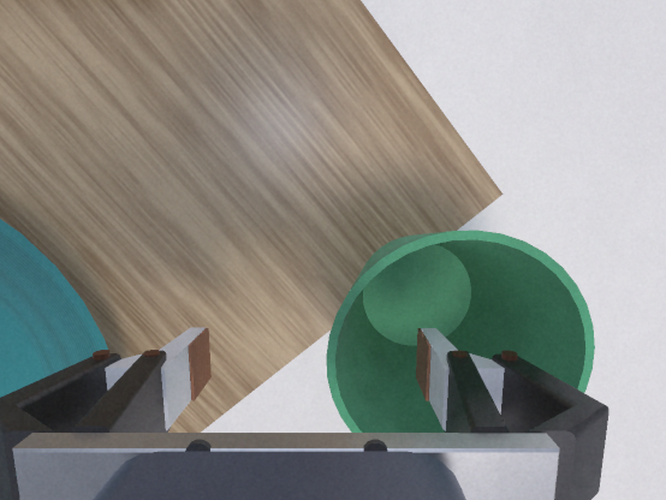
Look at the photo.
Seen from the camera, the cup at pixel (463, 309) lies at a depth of 20.4 cm.
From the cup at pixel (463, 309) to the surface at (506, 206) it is 5.8 cm.
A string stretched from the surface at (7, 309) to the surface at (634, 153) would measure 33.0 cm.
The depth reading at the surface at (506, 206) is 19.8 cm.
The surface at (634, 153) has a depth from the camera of 19.2 cm.
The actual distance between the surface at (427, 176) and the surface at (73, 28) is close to 17.9 cm.
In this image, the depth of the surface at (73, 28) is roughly 18.7 cm.
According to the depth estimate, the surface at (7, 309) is 20.8 cm from the camera.
